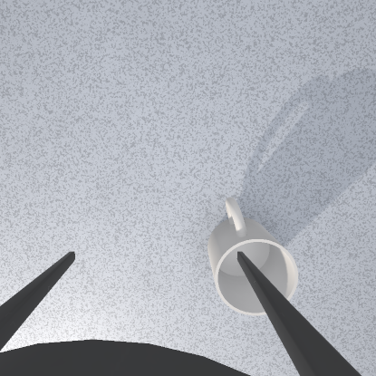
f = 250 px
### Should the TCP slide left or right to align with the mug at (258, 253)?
From what I can see, right.

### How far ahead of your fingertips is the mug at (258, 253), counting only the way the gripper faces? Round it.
Close to 0.16 metres.

